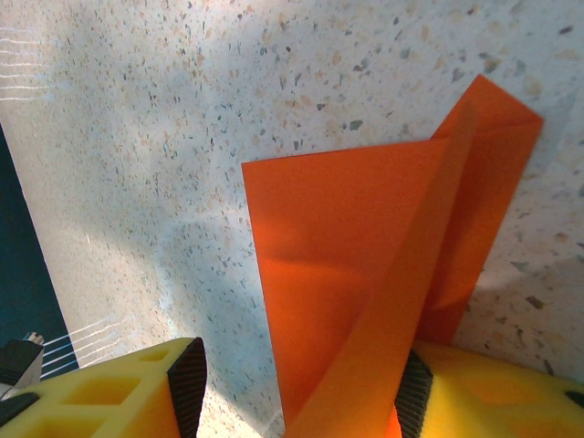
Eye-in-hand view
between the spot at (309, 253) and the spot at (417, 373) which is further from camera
The spot at (309, 253).
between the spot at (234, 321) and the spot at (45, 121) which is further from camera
The spot at (45, 121).
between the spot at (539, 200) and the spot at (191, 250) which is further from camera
The spot at (191, 250).
